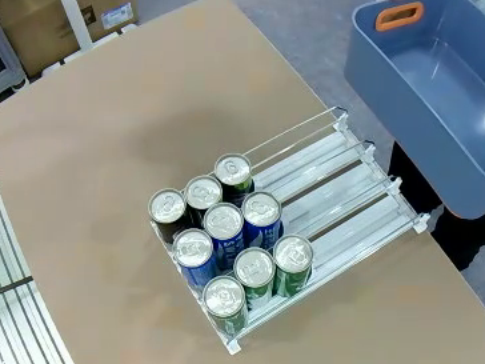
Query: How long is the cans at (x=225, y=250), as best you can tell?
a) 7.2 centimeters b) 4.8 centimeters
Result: a) 7.2 centimeters
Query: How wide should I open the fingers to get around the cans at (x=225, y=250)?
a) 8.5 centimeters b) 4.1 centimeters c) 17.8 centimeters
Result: b) 4.1 centimeters
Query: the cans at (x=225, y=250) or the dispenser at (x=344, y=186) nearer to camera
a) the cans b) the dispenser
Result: a) the cans
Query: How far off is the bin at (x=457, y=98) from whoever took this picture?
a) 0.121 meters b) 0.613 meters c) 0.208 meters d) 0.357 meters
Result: b) 0.613 meters
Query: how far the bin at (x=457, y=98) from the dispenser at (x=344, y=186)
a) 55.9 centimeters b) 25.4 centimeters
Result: b) 25.4 centimeters
